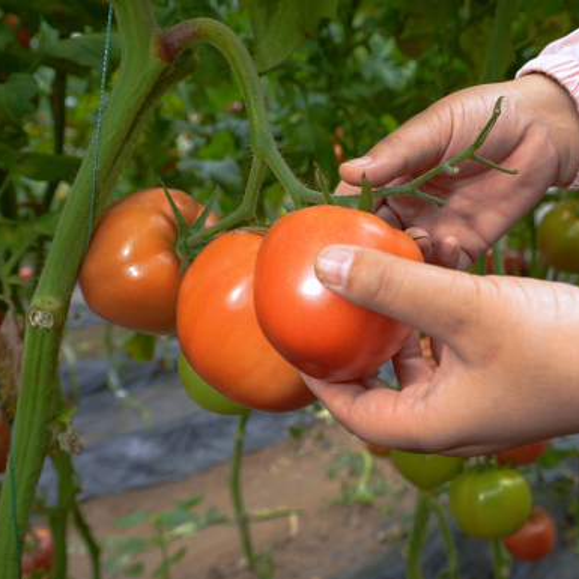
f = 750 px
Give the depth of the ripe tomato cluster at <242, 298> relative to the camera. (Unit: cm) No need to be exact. 32 cm
